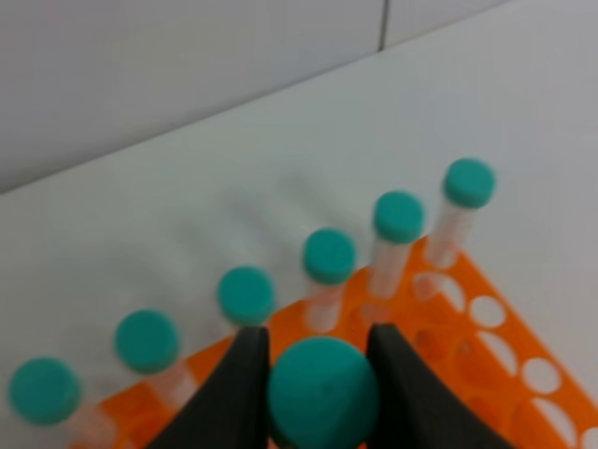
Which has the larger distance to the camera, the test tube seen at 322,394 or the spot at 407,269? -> the spot at 407,269
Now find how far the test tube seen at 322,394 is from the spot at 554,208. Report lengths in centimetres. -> 29.6 cm
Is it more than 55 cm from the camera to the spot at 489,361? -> no
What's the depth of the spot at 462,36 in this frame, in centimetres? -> 45.0 cm
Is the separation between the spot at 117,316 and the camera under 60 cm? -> yes
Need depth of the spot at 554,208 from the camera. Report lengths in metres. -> 0.346 m
